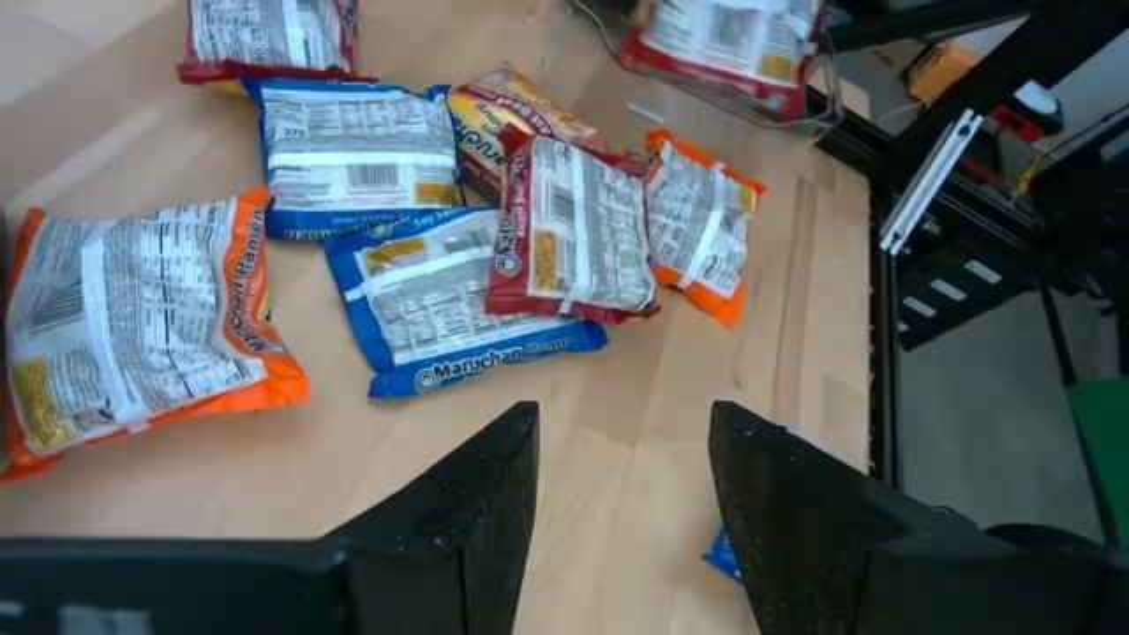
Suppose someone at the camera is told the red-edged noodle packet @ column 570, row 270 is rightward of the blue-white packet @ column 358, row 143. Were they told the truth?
yes
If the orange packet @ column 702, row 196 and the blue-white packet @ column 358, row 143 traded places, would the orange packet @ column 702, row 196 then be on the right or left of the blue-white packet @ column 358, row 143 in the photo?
left
